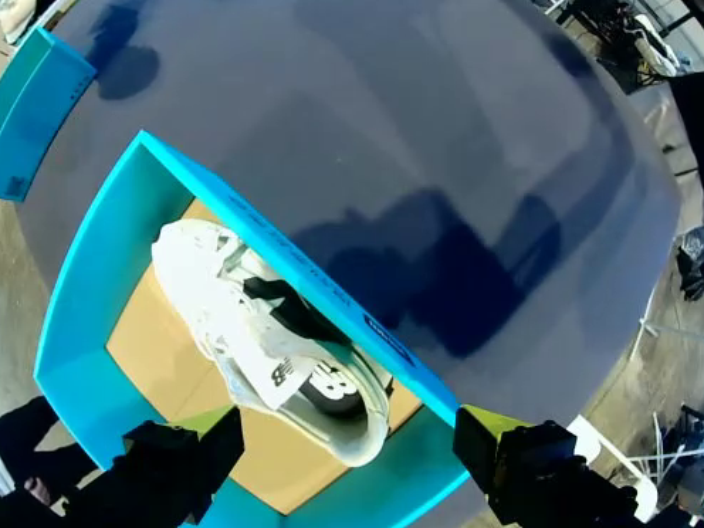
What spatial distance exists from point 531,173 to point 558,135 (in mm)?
94

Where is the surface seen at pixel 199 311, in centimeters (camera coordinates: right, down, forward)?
(-12.6, 3.7, 22.3)

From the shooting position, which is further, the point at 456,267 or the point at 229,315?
the point at 456,267

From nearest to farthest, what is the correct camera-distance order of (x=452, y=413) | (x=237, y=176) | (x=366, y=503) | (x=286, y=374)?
1. (x=452, y=413)
2. (x=286, y=374)
3. (x=366, y=503)
4. (x=237, y=176)

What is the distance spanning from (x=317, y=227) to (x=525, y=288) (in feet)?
0.839

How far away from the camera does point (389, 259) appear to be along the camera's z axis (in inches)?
12.52

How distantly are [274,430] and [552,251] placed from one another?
410 millimetres

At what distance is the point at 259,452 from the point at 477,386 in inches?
11.13

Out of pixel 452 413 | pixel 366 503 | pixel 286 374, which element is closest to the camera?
pixel 452 413

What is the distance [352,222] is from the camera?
0.318 metres

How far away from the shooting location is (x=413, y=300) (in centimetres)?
31.8

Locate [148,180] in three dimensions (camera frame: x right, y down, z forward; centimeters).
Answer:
(-18.3, -8.1, 22.0)

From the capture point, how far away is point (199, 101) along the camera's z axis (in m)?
0.319

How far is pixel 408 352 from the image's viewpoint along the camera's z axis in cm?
28.7

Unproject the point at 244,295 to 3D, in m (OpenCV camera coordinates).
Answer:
(-0.088, 0.025, 0.234)

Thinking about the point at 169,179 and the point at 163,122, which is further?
the point at 163,122

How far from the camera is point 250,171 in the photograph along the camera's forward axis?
318 millimetres

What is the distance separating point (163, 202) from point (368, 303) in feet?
0.802

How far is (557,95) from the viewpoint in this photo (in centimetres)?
32.4

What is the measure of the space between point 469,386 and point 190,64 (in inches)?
22.74

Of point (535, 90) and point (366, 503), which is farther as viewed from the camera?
point (535, 90)

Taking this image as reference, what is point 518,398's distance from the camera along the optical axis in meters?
0.318

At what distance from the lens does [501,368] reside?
0.318 m
